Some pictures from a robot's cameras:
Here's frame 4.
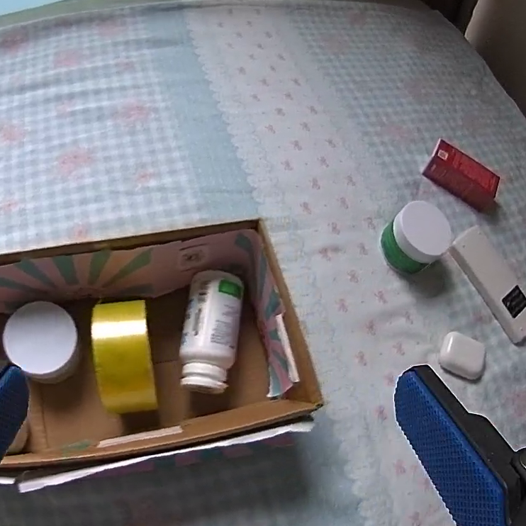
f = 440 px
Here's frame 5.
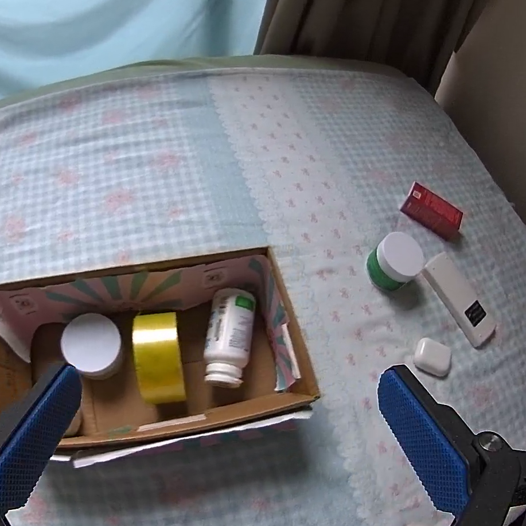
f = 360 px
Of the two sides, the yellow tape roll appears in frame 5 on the left.
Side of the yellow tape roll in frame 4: left.
